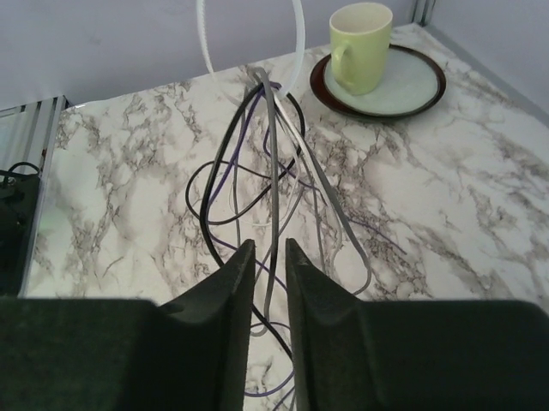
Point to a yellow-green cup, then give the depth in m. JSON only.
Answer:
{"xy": [360, 38], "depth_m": 0.430}

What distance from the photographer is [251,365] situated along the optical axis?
31.6cm

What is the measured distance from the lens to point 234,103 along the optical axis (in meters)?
0.555

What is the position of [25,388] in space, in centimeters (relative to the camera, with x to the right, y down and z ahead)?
(-2.1, 1.5, 2.8)

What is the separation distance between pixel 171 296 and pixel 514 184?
0.428m

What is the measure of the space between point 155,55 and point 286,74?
25.1 centimetres

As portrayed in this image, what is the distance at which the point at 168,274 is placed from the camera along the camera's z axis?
1.257 feet

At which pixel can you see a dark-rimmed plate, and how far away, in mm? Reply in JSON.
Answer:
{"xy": [412, 94], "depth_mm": 499}

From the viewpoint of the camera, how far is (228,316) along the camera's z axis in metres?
0.079

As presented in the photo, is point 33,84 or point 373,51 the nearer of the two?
point 373,51

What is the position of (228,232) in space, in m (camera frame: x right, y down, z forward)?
(-0.058, 0.031, 0.409)

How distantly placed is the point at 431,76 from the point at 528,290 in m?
0.335

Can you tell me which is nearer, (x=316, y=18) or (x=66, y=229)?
(x=66, y=229)

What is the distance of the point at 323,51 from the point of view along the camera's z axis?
2.086 ft

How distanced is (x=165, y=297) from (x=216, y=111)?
0.321 metres

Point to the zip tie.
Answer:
(299, 34)

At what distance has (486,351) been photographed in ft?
0.099

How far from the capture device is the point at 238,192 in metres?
0.446

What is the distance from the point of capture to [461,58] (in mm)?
587

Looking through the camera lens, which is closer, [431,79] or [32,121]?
[431,79]

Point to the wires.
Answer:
(273, 154)
